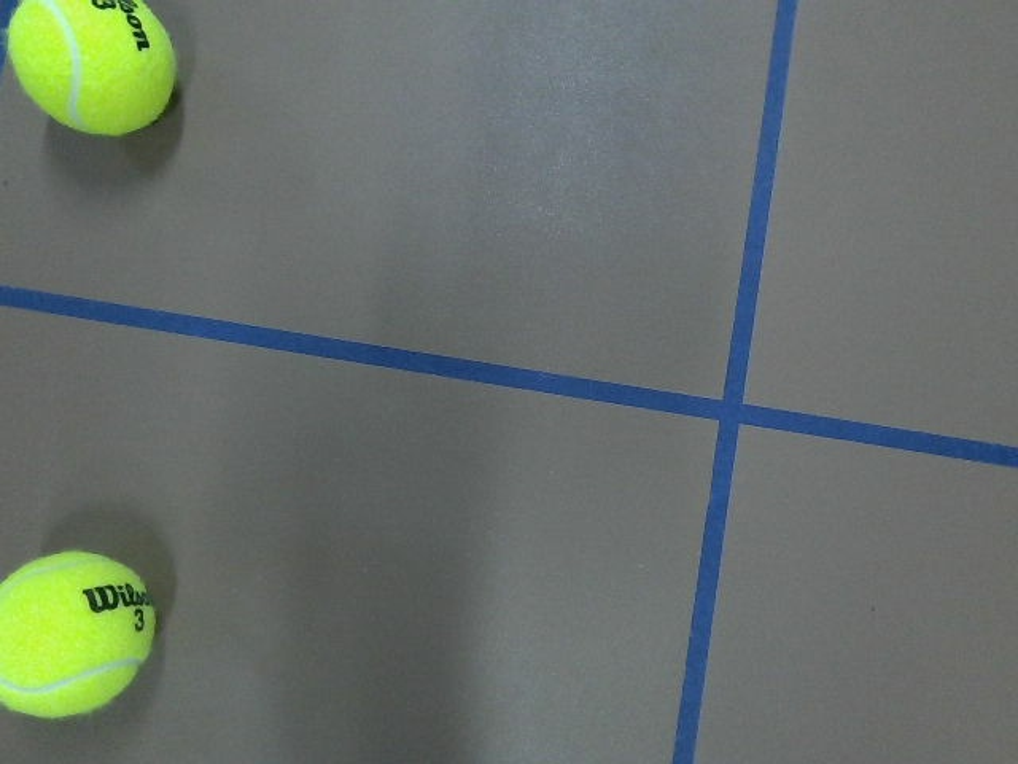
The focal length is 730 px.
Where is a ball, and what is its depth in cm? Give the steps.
Position in the image: (75, 608)
Endpoints: (77, 551), (77, 713)
Apparent span = 713 - 551 = 162 px
Physical span: about 6.7 cm
Depth = focal length * physical span / apparent span = 730 * 6.7 / 162 = 30.2 cm
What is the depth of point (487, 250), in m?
0.38
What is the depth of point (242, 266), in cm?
37.4
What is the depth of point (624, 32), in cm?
38.7
